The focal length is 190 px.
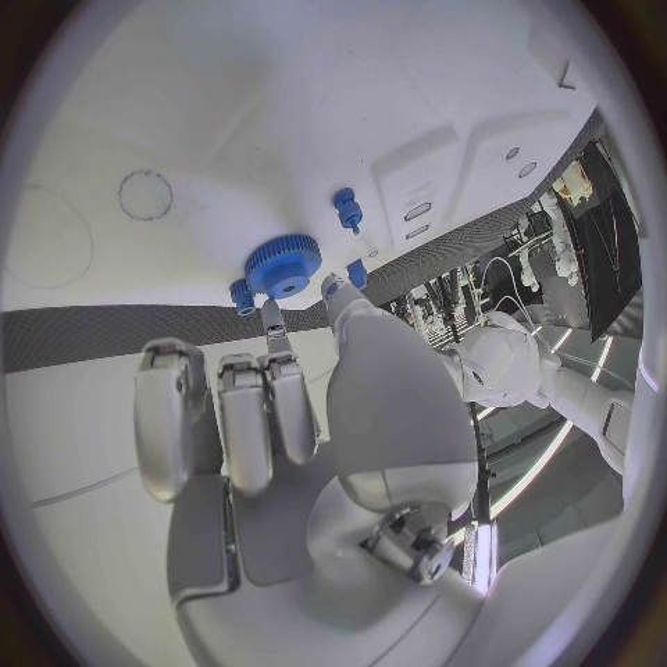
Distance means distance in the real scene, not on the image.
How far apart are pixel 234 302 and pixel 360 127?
13.7 cm

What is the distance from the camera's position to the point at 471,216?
172mm

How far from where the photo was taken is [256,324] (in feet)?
0.985

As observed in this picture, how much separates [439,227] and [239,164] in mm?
205

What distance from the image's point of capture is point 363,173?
3.50 inches

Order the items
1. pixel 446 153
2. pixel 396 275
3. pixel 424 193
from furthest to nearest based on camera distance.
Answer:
pixel 396 275
pixel 424 193
pixel 446 153

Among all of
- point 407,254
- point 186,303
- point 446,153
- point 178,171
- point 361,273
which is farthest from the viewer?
point 407,254

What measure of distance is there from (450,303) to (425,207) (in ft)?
2.191

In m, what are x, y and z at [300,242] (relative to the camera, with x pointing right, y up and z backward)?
(-0.018, 0.051, -0.124)

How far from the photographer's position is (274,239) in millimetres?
117

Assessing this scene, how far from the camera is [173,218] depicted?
6.4 cm

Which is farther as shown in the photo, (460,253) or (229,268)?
(460,253)

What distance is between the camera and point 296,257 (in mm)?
129

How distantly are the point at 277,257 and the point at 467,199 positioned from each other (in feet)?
0.587

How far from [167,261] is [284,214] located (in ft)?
0.244

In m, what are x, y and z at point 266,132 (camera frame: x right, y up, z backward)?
(-0.023, 0.060, -0.053)

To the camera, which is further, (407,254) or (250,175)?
(407,254)

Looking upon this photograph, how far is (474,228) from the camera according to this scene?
0.742 feet

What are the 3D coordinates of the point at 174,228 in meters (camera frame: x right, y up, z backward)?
(-0.075, 0.042, -0.069)

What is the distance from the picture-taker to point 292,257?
0.127 meters

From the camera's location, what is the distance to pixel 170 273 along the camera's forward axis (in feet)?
0.309

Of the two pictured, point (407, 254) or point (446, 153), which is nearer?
point (446, 153)
